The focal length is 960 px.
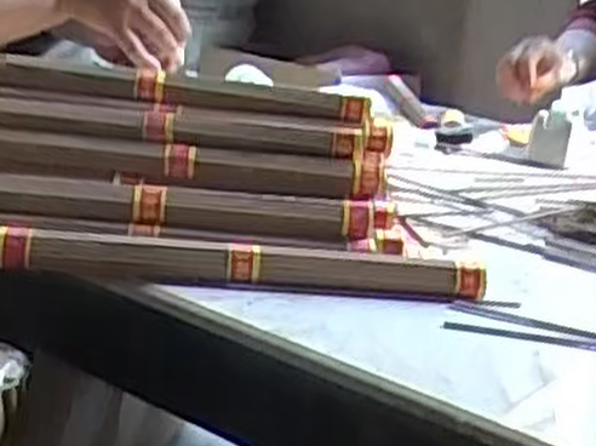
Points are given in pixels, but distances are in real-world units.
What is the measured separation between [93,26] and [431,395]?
638 millimetres

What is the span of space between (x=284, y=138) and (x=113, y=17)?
0.37 metres

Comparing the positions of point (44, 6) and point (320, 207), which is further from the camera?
point (44, 6)

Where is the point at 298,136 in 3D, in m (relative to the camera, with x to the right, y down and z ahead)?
(0.001, -0.063, 0.706)

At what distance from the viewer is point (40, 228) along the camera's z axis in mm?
631

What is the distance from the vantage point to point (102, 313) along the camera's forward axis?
609 mm

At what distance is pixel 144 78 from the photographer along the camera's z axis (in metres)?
0.74

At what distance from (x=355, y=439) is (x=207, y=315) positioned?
0.12 meters

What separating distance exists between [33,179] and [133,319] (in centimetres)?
12.7

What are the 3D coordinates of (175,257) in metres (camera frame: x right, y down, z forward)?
(-0.079, 0.022, 0.625)

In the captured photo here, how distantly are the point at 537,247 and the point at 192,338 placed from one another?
31.9 centimetres

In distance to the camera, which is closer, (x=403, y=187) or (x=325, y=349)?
(x=325, y=349)

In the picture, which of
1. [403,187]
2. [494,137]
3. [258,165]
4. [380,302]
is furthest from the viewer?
[494,137]

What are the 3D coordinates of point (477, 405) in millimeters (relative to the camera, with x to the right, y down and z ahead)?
(96, 97, 508)

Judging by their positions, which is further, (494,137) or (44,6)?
(494,137)

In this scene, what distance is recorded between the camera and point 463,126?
1.13 meters

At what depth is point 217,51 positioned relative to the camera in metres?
2.68

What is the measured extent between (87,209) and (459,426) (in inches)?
11.75

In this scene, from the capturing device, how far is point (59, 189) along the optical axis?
654mm

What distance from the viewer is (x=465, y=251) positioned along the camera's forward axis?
0.75 metres

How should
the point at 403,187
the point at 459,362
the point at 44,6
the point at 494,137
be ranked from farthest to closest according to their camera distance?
the point at 494,137, the point at 44,6, the point at 403,187, the point at 459,362

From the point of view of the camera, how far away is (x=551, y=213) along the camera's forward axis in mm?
837

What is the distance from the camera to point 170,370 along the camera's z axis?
0.60 metres
